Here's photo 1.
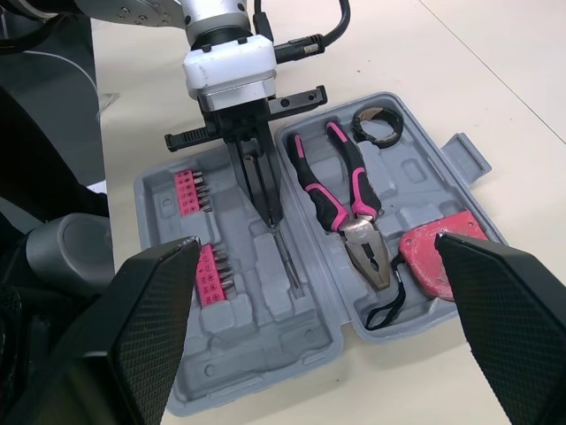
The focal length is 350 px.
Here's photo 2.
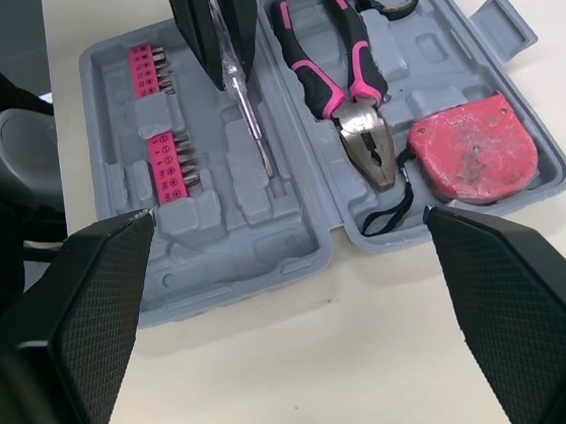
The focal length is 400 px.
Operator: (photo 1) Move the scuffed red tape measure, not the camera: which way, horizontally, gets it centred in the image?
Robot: Left
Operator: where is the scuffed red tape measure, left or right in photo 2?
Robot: Right
